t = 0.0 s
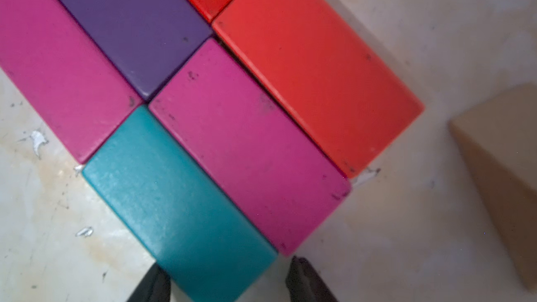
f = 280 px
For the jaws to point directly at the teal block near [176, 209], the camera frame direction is up.
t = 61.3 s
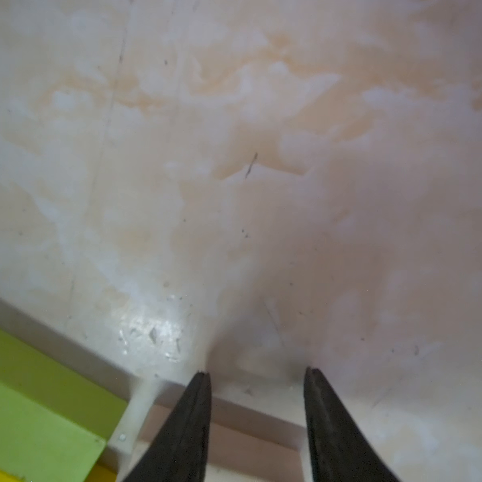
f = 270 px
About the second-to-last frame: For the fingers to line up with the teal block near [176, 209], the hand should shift 0.017 m left.
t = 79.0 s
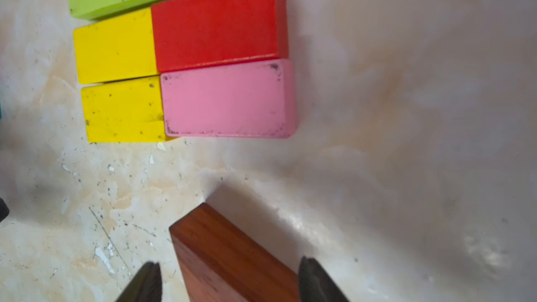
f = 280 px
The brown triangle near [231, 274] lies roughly 0.022 m from the fingertips.
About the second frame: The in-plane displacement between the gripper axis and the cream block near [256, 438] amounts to 0.000 m left and 0.026 m down.
